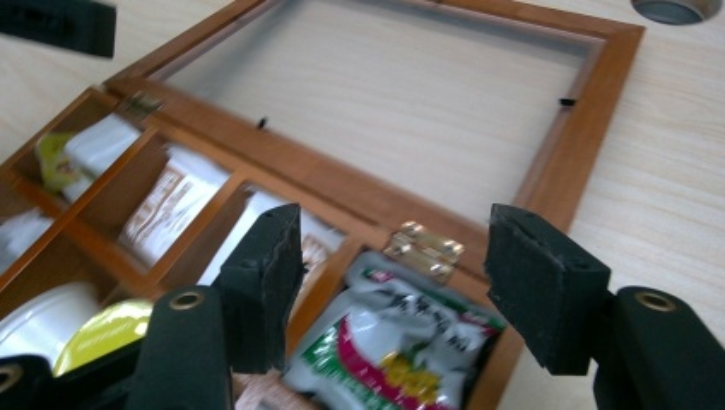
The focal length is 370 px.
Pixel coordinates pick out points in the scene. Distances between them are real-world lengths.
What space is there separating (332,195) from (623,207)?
0.145 metres

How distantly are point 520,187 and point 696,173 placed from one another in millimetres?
85

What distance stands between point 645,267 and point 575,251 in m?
0.135

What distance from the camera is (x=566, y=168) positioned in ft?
0.500

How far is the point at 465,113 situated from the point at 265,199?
0.436ft

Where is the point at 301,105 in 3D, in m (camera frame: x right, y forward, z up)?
(-0.040, 0.249, 0.068)

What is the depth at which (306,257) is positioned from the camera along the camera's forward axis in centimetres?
15.5

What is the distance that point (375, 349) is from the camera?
4.88 inches

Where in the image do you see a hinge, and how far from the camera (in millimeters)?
(426,248), 134 millimeters

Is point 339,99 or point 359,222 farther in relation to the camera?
point 339,99

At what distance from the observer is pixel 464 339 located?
12.4cm

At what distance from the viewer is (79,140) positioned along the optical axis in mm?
198

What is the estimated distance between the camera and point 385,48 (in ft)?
0.856

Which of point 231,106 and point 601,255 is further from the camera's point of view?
point 231,106

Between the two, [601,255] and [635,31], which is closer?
[601,255]

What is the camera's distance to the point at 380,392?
11.7 cm

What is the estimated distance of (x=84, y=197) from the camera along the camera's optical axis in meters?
0.174

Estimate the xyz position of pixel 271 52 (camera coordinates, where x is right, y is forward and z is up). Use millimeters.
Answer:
(-68, 281, 117)
